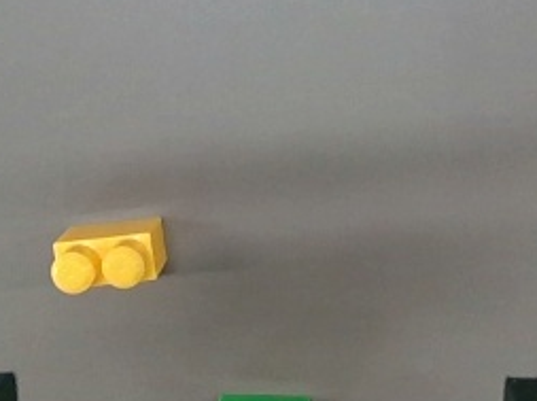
Whats the length of the yellow block
Measure in mm. Number only.
Answer: 67
The yellow block — depth? Measure in mm. Number only.
Answer: 501
